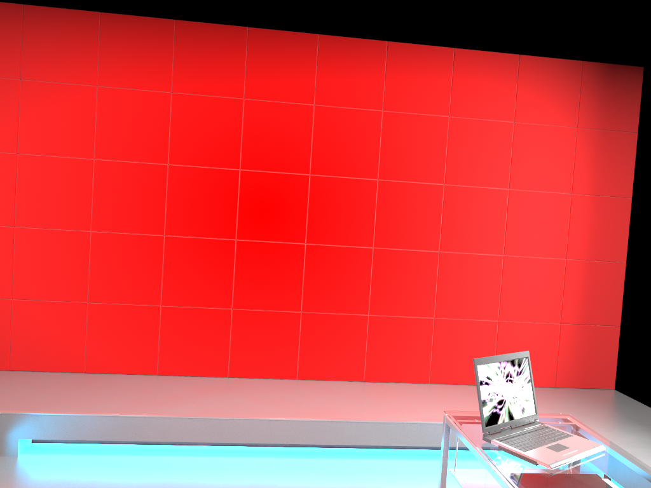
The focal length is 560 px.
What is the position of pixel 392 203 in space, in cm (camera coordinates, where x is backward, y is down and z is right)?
(-414, -30, 49)

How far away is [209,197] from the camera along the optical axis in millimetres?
3993

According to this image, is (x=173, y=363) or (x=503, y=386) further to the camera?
(x=173, y=363)

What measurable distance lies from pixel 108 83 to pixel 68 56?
1.01 ft

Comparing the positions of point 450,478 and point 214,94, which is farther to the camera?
point 214,94

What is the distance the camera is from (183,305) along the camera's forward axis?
4011 mm

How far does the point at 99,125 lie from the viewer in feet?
12.7

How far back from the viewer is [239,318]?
4.06 meters

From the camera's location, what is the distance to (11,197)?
3.85 metres

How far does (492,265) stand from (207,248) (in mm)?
2114

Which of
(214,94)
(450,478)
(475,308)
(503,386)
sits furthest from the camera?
(475,308)

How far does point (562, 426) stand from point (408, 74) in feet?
8.96

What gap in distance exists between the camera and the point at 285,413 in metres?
3.42

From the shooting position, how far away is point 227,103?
397cm

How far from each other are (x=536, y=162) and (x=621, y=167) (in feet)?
2.23

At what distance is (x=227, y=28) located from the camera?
3.94 m

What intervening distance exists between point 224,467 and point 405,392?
55.7 inches

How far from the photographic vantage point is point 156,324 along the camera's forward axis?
400 centimetres

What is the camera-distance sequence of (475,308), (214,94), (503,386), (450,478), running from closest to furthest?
(503,386) → (450,478) → (214,94) → (475,308)

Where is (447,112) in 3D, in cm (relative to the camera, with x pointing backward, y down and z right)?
(-415, -97, 90)

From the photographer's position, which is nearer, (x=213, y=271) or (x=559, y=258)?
(x=213, y=271)

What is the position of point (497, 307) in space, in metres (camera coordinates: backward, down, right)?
(-4.27, 0.48, 1.30)

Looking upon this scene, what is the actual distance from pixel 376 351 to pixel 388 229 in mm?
905
